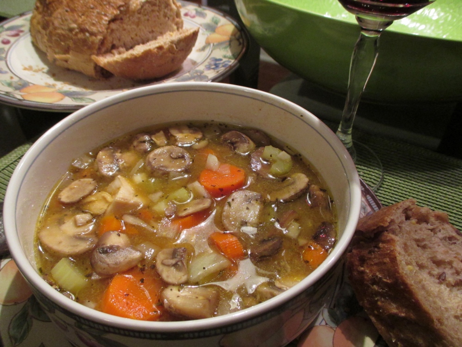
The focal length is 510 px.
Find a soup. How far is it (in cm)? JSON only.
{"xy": [184, 222], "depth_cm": 25.2}
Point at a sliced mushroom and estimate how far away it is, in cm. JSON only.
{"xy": [69, 237], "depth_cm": 24.3}
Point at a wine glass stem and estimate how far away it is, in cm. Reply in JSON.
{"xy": [357, 82], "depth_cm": 30.6}
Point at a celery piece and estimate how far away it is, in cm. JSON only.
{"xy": [207, 265], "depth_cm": 23.2}
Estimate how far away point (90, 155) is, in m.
0.283
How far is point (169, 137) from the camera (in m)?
0.302
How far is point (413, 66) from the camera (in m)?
0.321
